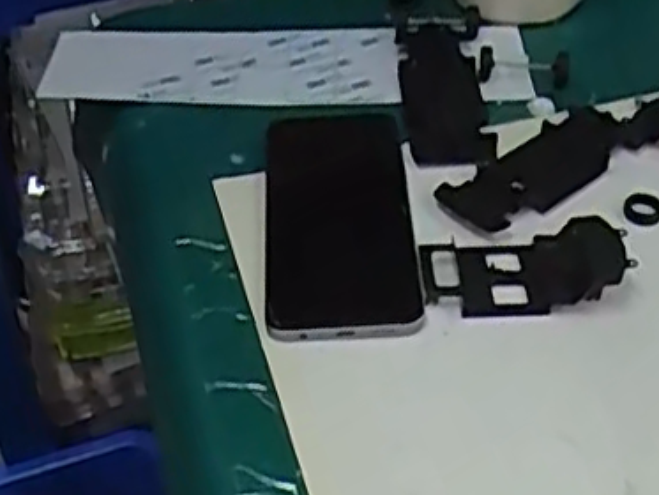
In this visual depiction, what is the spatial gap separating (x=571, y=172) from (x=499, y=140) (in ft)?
0.15

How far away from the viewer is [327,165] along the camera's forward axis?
0.57 metres

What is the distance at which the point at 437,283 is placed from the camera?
18.82 inches

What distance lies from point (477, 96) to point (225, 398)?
0.26 metres

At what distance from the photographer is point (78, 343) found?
0.91 m

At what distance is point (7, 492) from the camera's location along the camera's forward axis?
3.094 feet

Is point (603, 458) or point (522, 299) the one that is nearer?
point (603, 458)

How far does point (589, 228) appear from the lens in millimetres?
495

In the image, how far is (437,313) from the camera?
472 mm

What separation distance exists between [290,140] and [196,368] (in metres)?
0.16

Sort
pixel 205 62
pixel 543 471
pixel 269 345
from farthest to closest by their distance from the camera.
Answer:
1. pixel 205 62
2. pixel 269 345
3. pixel 543 471

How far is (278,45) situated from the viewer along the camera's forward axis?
0.64 m

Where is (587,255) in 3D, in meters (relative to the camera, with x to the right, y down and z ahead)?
(0.120, 0.004, 0.472)

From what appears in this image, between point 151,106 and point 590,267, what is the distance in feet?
0.91

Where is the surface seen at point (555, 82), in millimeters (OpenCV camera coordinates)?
(135, -99, 608)

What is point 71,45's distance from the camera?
0.67 metres

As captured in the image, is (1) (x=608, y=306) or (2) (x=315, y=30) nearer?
(1) (x=608, y=306)

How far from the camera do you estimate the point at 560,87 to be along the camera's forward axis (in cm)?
60.3

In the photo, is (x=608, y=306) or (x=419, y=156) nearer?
(x=608, y=306)

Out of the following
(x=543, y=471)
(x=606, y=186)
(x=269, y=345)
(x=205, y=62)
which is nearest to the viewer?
(x=543, y=471)

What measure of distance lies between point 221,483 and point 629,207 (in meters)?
0.26

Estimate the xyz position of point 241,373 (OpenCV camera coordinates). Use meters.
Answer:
(-0.040, 0.057, 0.451)

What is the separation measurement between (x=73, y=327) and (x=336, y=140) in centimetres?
41.1
